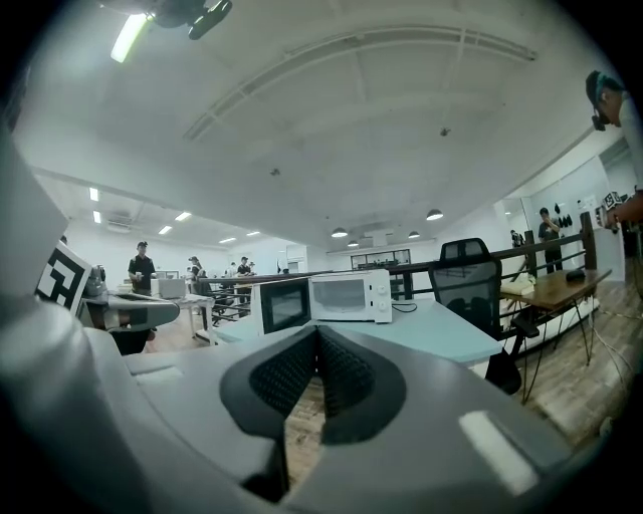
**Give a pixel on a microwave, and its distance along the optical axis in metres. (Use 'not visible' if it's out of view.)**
(350, 296), 0.84 metres

